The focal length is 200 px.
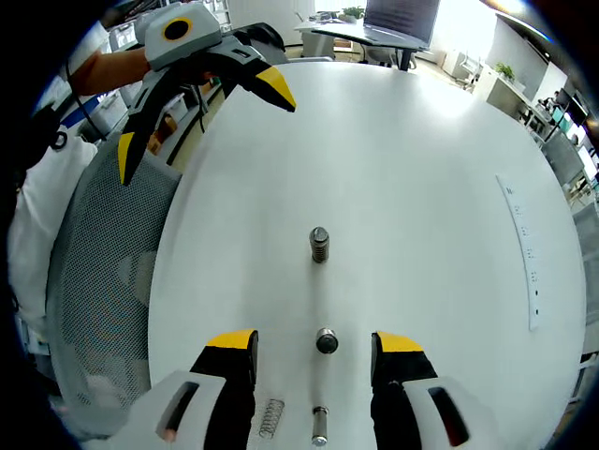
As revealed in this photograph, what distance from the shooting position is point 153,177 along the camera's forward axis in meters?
0.23

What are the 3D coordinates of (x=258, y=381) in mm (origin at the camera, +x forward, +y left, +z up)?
(154, 50, -141)

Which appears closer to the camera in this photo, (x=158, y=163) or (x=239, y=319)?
(x=239, y=319)

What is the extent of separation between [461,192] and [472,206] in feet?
0.09

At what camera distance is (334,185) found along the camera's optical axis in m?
0.23

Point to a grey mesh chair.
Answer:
(94, 309)

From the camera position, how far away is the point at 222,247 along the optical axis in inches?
8.21

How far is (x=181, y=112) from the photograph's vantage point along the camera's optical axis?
4.133ft

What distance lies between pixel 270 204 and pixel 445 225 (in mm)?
217

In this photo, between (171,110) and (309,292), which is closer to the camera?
(309,292)

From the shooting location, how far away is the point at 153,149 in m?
1.10

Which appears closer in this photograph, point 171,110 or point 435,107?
point 435,107

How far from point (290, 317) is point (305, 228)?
3.68 inches

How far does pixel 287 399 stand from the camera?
146 mm

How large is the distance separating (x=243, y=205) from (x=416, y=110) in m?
0.38

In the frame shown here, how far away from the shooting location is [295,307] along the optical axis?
182 mm

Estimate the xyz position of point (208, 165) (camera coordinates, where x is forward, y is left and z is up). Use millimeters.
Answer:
(260, 155, 112)

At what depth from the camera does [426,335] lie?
161 millimetres
